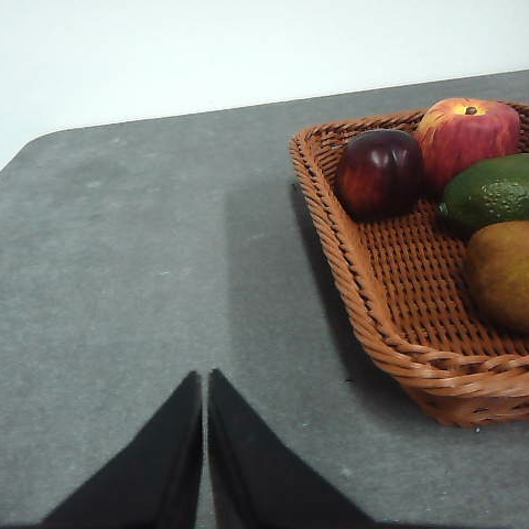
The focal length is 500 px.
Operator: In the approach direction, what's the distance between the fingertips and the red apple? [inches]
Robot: 9.7 inches more.
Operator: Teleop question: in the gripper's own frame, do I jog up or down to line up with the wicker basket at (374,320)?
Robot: Go down.
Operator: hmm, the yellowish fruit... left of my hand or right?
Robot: Should be right.
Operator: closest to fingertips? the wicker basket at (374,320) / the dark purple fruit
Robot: Closer one's the wicker basket.
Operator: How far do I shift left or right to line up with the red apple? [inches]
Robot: Should be 6.9 inches to the right.
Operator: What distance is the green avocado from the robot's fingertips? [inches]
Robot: I estimate 10.5 inches.
